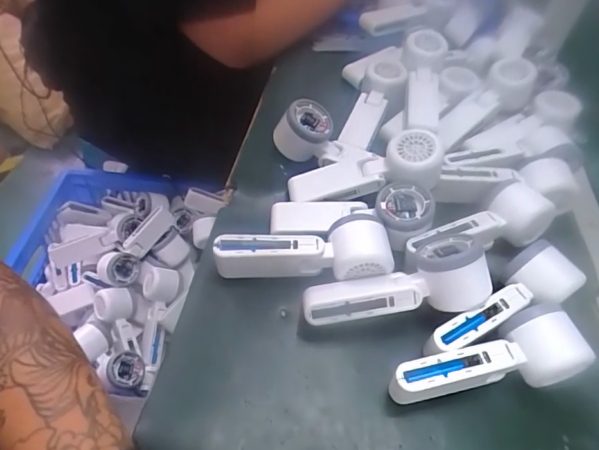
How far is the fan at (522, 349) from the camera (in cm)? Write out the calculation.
Endpoints: (393, 402), (574, 324)
Real size ≈ 16.2 cm
Apparent size = √((574 − 393)² + (402 − 324)²) = 197 px
Focal length ≈ 440 px
Depth = focal length × real size / apparent size = 440 × 16.2 / 197 = 36.2 cm
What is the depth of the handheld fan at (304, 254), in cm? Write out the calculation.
Endpoints: (216, 267), (389, 242)
Real size ≈ 16.9 cm
Apparent size = √((389 − 216)² + (267 − 242)²) = 175 px
Depth = focal length × real size / apparent size = 440 × 16.9 / 175 = 42.5 cm
